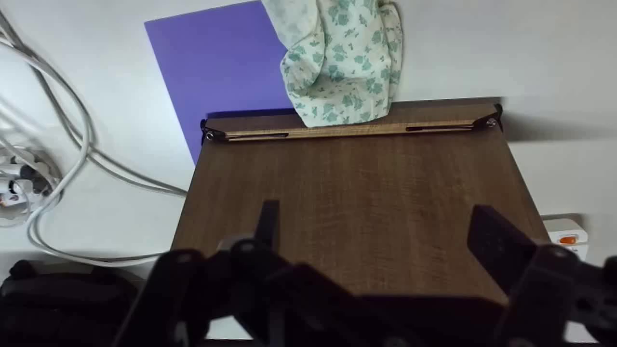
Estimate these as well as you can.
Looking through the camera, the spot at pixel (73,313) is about 628 mm away.
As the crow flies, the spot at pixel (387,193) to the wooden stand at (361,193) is 30 mm.
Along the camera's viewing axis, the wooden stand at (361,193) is 412 mm out.
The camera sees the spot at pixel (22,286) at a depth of 649 mm.
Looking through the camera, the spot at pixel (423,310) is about 90 mm away.
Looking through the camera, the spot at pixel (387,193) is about 408 mm away.
